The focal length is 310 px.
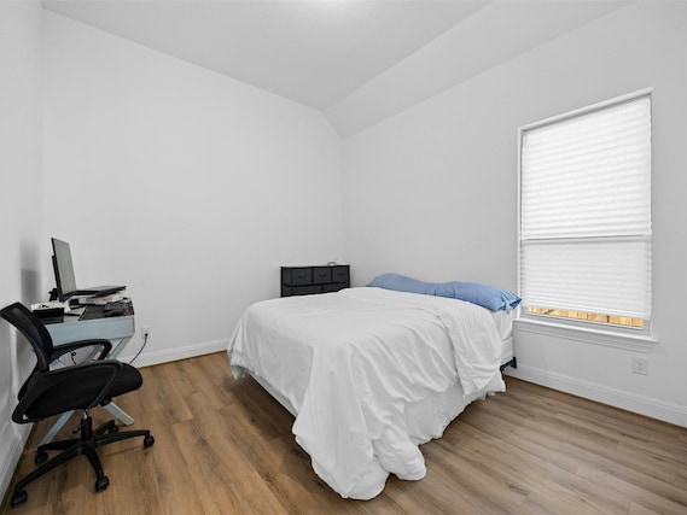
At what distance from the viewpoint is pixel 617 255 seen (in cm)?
231

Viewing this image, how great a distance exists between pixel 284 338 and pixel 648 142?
288cm

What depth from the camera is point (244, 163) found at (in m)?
3.88

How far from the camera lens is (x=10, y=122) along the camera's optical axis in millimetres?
1837

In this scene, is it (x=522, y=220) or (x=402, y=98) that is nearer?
(x=522, y=220)

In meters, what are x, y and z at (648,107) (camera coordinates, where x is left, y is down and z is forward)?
(-2.16, -1.06, 2.15)

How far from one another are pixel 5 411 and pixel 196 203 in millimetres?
2385

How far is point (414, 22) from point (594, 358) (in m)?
3.26

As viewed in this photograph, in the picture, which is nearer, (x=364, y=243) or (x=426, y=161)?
(x=426, y=161)

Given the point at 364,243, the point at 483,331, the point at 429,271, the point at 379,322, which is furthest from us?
the point at 364,243

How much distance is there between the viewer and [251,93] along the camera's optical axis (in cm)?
392

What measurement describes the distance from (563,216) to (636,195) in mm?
481

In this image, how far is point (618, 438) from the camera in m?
1.90

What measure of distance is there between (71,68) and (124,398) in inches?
118

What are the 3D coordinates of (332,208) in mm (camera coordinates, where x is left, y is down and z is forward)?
(168, -776, 4803)

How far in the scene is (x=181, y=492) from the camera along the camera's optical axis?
153cm

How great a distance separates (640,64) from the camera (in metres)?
2.13

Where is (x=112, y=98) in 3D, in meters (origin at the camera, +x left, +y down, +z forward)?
(2.27, -1.57, 3.04)

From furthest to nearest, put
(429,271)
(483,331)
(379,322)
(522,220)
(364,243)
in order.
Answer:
(364,243)
(429,271)
(522,220)
(483,331)
(379,322)

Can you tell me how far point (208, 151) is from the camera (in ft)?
11.8

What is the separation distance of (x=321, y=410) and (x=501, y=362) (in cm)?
192

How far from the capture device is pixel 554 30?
2.48m
